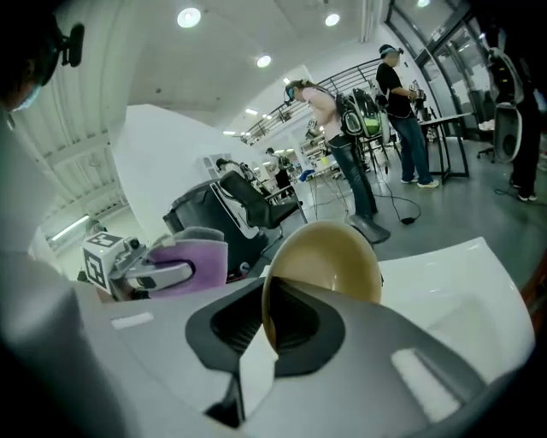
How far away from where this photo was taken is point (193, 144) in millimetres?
2544

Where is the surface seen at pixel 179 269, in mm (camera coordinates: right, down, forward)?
(-122, 72, 145)

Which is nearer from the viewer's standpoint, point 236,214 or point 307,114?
point 236,214

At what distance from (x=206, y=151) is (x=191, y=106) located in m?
4.013

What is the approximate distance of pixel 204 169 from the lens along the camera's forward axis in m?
2.551

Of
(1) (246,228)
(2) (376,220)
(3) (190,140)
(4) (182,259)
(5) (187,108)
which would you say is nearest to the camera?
(4) (182,259)

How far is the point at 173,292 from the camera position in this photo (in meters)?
0.148

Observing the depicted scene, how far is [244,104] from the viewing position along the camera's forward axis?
505.7 centimetres

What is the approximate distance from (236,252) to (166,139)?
2744mm

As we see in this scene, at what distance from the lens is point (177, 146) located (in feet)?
7.289

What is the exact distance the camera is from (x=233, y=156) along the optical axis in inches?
136.75

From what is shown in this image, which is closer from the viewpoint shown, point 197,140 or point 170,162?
point 170,162

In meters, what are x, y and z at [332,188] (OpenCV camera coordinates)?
(1.408, -0.595, 2.711)

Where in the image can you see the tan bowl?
(338,257)

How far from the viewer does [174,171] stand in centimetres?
210.2

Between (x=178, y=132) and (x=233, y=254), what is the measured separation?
118.04 inches

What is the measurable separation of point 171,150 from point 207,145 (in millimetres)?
962

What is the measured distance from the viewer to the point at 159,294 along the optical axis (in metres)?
0.134
